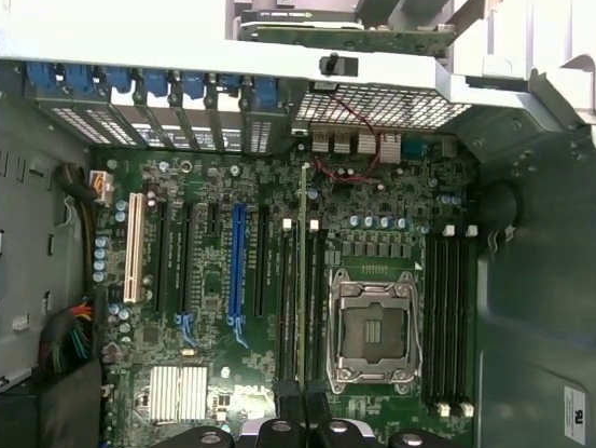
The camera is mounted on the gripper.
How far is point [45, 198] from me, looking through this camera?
Somewhere near 26.7 centimeters.
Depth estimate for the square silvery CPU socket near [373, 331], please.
It's roughly 35.4 centimeters from the lens.
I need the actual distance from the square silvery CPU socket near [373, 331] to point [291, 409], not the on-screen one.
They're about 25.2 centimeters apart.
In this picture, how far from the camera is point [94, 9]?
I'd say 36.4 centimeters.
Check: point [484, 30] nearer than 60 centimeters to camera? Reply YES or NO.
YES
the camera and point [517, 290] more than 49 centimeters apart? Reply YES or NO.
NO
